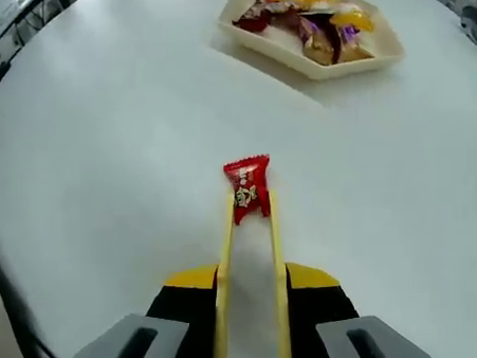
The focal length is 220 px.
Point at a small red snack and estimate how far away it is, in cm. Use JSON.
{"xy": [246, 175], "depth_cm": 14.4}
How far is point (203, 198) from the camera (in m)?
0.145
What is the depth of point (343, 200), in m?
0.144
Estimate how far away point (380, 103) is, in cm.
18.2
